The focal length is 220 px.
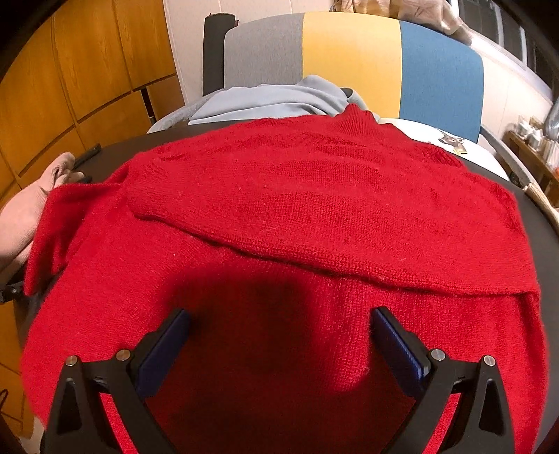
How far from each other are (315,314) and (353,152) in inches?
6.68

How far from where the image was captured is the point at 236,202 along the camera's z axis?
0.154 m

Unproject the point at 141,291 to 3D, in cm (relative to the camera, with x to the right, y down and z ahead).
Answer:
(-9.9, 3.4, 13.0)

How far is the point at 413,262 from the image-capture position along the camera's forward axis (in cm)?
11.0

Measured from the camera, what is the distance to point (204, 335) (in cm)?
11.0

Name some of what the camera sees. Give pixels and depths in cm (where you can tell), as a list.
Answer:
- light blue garment (266, 101): 55.8 cm
- red knit sweater (314, 217): 13.5 cm
- chair (349, 52)
- dark round table (538, 217)
- cream garment (538, 199)

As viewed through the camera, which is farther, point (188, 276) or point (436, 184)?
point (436, 184)

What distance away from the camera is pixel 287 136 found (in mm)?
234

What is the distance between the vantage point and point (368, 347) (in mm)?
93

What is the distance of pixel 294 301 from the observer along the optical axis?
0.116 meters

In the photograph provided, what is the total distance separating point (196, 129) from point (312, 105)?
0.354 meters

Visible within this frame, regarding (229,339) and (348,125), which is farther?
(348,125)

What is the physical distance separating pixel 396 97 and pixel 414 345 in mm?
842

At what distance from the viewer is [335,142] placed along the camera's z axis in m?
0.220

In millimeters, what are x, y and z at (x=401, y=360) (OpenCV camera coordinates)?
(51, 48, 69)

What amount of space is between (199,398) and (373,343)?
0.321 ft

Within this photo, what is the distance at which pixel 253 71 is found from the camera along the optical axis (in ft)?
2.247
